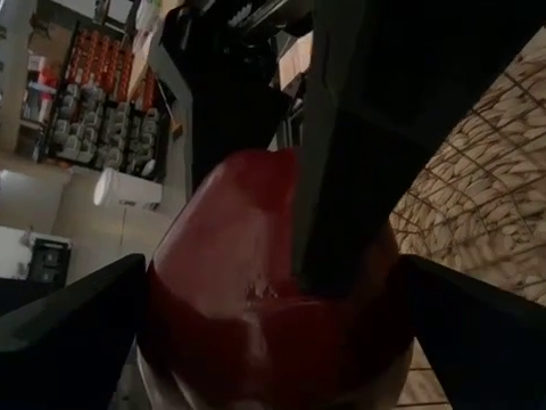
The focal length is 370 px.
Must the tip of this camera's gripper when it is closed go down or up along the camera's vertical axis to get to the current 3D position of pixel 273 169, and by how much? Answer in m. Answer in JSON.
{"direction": "up", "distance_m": 0.029}

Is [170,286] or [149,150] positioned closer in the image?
[170,286]

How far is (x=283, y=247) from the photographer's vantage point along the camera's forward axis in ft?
0.283

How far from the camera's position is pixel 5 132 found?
4441 millimetres

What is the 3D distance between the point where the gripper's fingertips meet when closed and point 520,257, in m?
0.280

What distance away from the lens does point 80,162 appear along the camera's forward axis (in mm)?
3540

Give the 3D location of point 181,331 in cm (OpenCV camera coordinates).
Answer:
(-2.3, 3.2, 9.0)

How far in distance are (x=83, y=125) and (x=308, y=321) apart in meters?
4.139

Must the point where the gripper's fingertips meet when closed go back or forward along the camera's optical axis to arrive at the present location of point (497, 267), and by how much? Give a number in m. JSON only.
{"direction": "forward", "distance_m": 0.209}

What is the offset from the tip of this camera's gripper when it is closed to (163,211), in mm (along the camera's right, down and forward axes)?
(-1115, 43, 3539)

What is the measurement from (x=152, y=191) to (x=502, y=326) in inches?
154.03

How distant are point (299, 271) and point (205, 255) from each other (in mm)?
25

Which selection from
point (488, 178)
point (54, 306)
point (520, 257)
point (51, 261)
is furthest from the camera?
point (51, 261)

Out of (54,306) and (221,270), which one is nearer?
(54,306)

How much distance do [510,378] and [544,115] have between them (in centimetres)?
32.2

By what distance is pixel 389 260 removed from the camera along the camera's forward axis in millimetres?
96

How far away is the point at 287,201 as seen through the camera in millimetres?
88

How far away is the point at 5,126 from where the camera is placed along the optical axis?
4.451m

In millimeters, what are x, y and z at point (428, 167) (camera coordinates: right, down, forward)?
(160, -38, 394)

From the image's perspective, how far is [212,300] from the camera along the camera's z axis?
0.088 meters

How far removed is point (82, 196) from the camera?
4.769 metres

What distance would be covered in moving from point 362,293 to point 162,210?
3785 millimetres

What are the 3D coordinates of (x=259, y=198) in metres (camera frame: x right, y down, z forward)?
(-0.003, -0.002, 0.090)

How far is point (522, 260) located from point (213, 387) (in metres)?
0.304

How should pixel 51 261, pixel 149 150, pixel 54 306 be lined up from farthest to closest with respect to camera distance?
1. pixel 51 261
2. pixel 149 150
3. pixel 54 306

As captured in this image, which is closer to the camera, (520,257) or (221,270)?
(221,270)

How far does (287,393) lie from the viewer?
85 millimetres
